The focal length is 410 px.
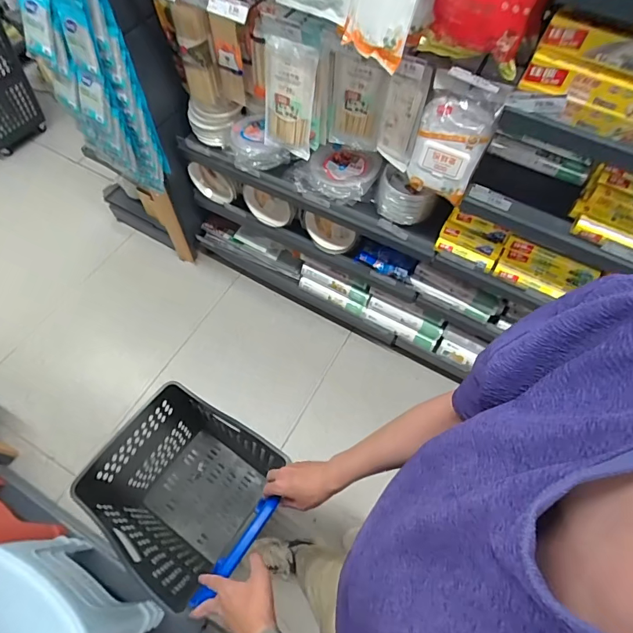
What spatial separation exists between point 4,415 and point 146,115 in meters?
1.28

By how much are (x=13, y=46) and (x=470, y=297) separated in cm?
251.9

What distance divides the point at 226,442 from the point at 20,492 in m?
0.70

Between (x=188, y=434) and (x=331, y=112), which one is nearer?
(x=331, y=112)

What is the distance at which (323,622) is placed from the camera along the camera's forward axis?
774 mm

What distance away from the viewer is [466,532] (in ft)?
0.98

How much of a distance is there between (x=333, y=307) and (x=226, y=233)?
0.60 meters

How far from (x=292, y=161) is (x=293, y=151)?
96 millimetres

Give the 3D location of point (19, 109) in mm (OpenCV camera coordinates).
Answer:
(-1620, -1129, 2251)

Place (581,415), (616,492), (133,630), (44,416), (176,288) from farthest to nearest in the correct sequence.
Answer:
1. (176,288)
2. (44,416)
3. (133,630)
4. (581,415)
5. (616,492)

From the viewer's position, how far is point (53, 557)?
3.359 feet

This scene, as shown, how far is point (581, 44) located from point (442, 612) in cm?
88.6

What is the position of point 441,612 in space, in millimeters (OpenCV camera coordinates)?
(90, 213, 297)

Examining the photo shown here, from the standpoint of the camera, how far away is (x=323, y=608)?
80.2 centimetres

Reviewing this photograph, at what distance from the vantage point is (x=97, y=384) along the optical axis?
6.021 feet

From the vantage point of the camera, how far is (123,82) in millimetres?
1157

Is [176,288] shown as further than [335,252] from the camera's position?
Yes

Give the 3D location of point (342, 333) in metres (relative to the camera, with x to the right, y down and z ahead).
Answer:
(0.120, 0.075, 1.870)

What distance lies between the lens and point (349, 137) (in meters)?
1.25

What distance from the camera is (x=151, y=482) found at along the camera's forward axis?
1.41m

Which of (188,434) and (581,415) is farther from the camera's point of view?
(188,434)

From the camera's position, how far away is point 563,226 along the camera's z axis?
39.26 inches

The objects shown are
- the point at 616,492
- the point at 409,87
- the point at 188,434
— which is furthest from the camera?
the point at 188,434
